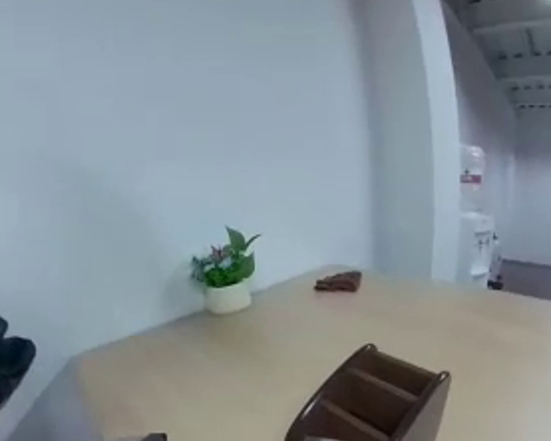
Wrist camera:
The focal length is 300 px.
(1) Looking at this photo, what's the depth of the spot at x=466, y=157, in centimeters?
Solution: 154.9 centimeters.
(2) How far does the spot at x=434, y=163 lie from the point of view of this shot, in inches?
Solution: 47.8 inches.
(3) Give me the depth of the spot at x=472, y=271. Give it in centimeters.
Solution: 164.7 centimeters.
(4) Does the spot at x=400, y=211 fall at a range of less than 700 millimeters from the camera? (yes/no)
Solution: No.
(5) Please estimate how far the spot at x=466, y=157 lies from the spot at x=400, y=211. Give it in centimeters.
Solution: 62.2 centimeters.
